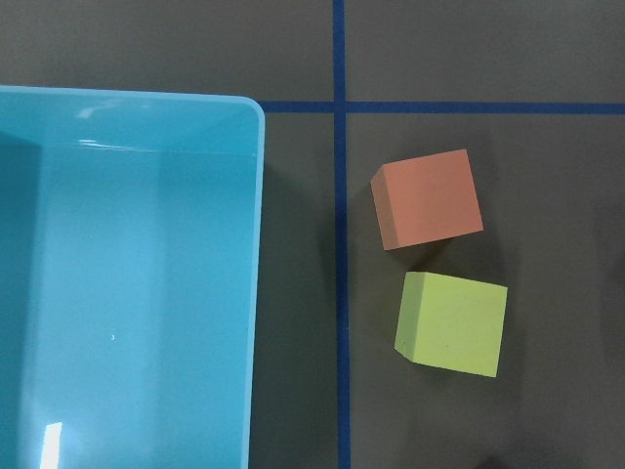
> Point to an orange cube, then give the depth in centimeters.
[427, 197], 32.5cm
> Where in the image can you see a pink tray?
Not found.
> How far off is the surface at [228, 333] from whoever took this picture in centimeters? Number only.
36.6
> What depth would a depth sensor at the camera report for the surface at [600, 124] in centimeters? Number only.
39.3
